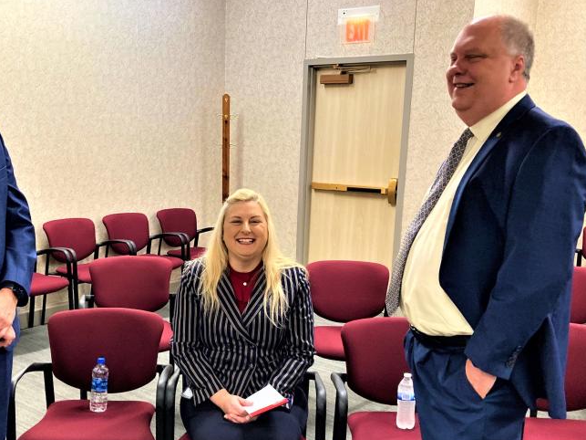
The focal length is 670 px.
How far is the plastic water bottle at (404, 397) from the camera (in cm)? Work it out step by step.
Edge pixels: (406, 372), (405, 430)
Real size: about 22.3 cm
Size in pixels = sqrt((406 - 405)^2 + (430 - 372)^2) = 58 px
Distance from the camera = focal length * real size / size in pixels = 670 * 22.3 / 58 = 257.6 cm
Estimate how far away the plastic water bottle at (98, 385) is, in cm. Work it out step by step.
Edge pixels: (100, 356), (97, 413)
Real size: about 22.6 cm
Size in pixels = sqrt((100 - 97)^2 + (413 - 356)^2) = 57 px
Distance from the camera = focal length * real size / size in pixels = 670 * 22.6 / 57 = 265.6 cm
